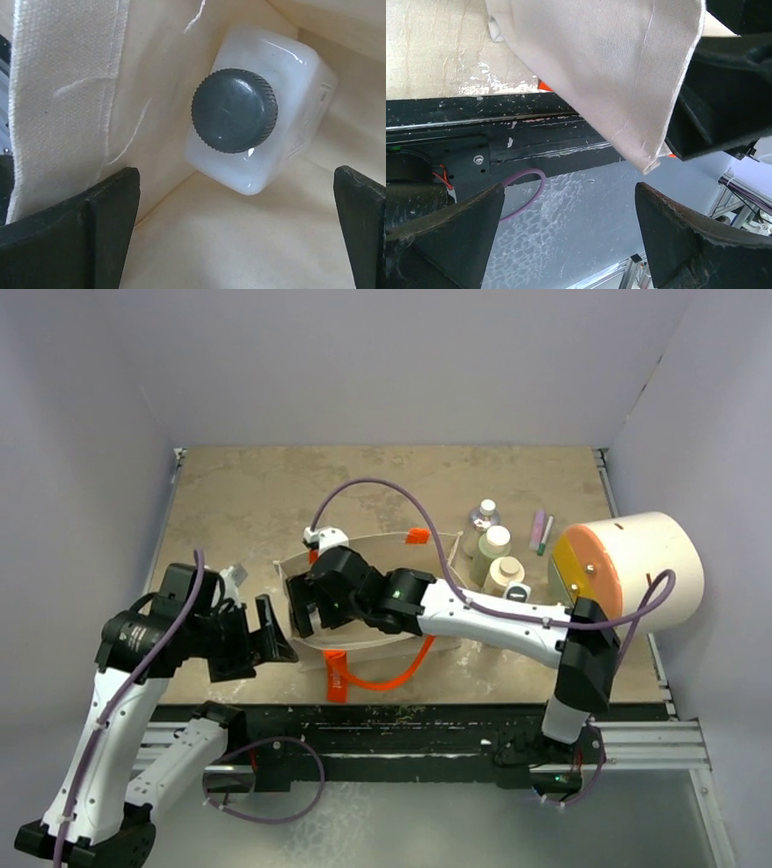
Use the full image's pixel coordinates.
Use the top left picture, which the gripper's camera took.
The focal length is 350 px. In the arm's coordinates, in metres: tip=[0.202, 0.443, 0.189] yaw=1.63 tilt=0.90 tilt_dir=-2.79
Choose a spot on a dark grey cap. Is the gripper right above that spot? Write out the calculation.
Dark grey cap: at (234, 111)
Where the gripper would land: (243, 171)
Error right in the image: about 0.003 m
Error up in the image: about 0.026 m
Image right, in the arm's axes = (cos(yaw), sin(yaw)) = (cos(1.63), sin(1.63)) = (-0.059, 0.998)
Image up, in the arm's axes = (-sin(yaw), cos(yaw)) = (-0.998, -0.059)
Move = error right * image right + error up * image up = 0.003 * (-0.059, 0.998) + 0.026 * (-0.998, -0.059) = (-0.026, 0.001) m
Target = tip + move = (0.202, 0.443) + (-0.026, 0.001) = (0.176, 0.444) m
Distance to move = sqrt((-0.026)^2 + 0.001^2) = 0.026 m
Lined up (within 0.02 m)? 0.026 >= 0.02, so no
